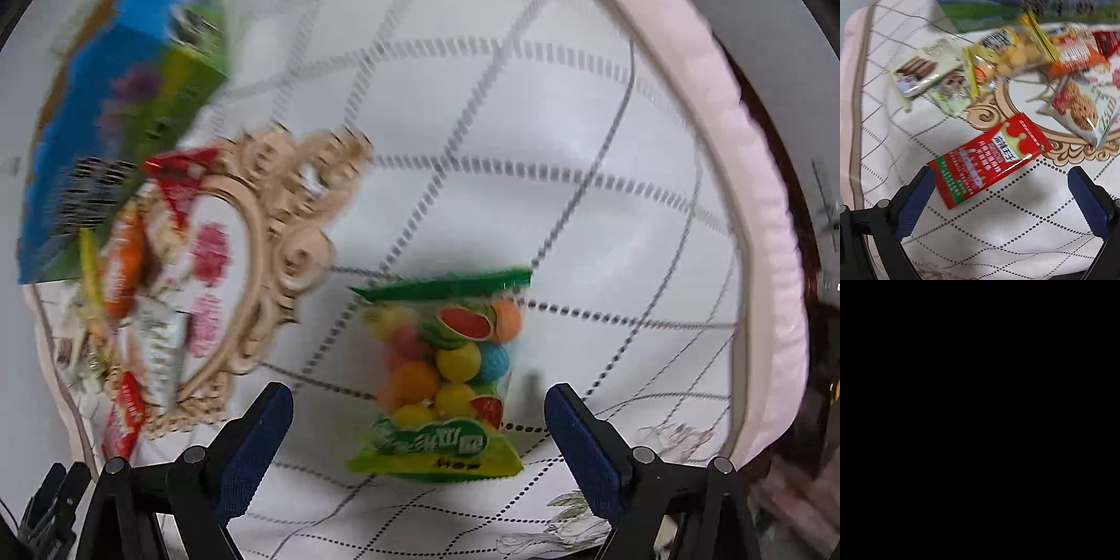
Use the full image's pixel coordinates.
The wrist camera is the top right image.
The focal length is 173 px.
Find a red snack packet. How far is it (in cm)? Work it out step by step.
Location: (989, 160)
Edge pixels: (976, 137), (1001, 179)
Span in the image = sqrt((1001 - 976)^2 + (179 - 137)^2) = 49 px
Actual span ≈ 5.3 cm
Depth = focal length * actual span / span in the image = 173 * 5.3 / 49 = 18.7 cm
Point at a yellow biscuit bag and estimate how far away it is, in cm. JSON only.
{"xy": [1008, 53], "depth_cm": 20.4}
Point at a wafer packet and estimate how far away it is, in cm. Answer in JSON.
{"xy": [924, 67], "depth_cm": 20.9}
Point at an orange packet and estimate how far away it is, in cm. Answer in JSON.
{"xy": [1075, 53], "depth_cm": 19.2}
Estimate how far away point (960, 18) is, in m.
0.22
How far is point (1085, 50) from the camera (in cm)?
19.2
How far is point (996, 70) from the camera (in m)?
0.21
